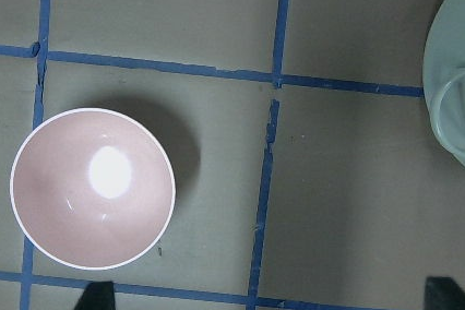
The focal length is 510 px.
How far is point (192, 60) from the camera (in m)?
0.514
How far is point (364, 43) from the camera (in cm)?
51.1
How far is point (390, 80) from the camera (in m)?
0.515
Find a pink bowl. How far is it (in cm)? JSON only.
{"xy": [91, 175], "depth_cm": 51.7}
